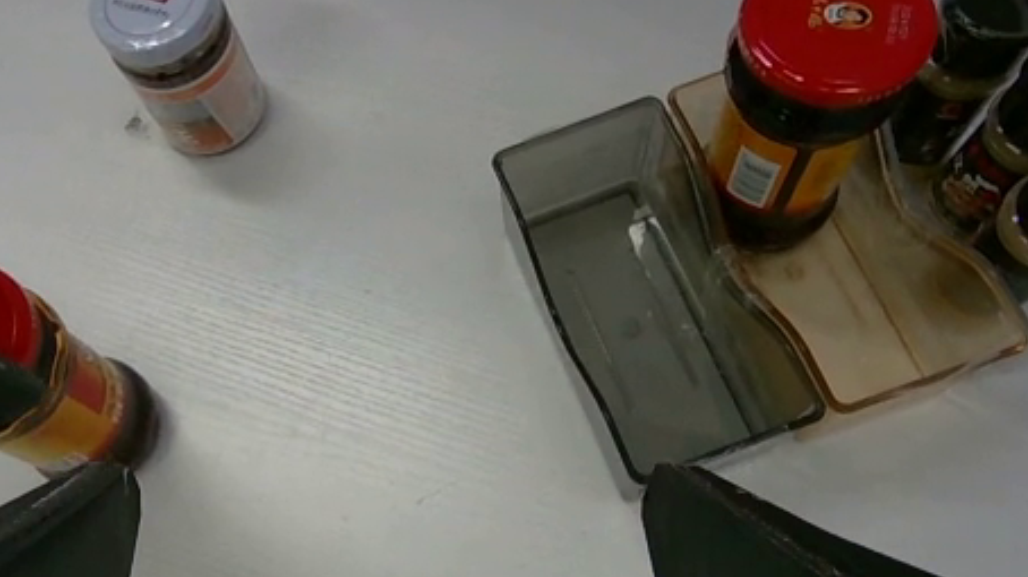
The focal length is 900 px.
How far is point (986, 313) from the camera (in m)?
0.353
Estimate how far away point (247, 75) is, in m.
0.464
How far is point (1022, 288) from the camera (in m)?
0.357
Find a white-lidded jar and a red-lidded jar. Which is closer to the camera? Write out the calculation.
White-lidded jar: pixel (164, 28), depth: about 41.0 cm
Red-lidded jar: pixel (834, 35), depth: about 30.8 cm
Comparison: 30.8 < 41.0
Answer: red-lidded jar
